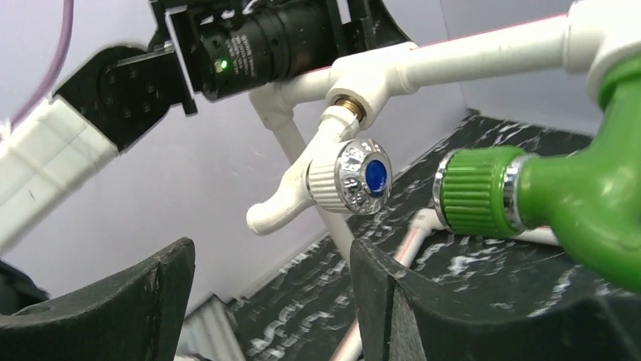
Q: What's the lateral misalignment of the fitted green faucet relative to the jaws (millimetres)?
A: 88 to the right
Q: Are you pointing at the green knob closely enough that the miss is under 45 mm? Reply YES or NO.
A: NO.
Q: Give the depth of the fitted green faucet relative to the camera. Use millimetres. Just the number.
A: 131
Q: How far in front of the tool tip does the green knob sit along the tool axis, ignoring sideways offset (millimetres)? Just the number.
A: 9
